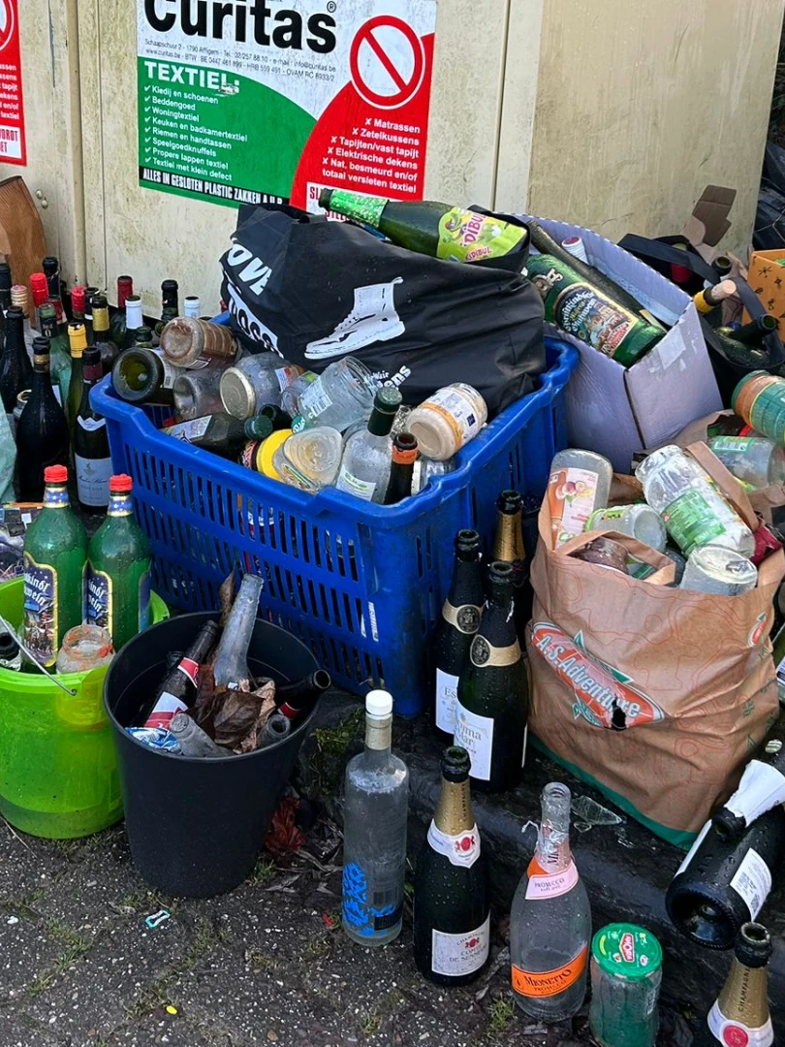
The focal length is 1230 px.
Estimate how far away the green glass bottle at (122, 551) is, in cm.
265.0
